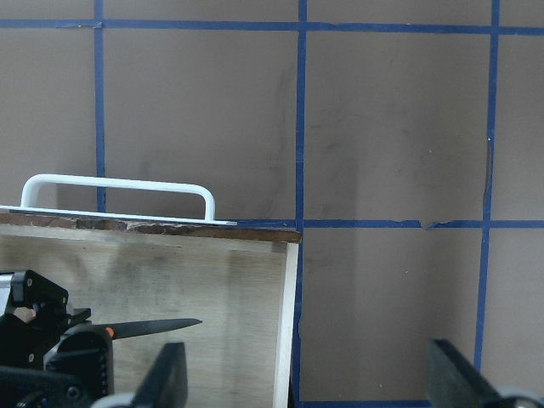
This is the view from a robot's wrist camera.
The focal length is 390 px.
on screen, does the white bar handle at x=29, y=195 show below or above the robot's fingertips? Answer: Above.
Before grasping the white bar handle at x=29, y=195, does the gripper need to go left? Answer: Yes.
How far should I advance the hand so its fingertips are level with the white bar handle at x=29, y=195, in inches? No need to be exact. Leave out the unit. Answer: 8
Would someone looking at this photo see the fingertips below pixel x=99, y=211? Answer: Yes.
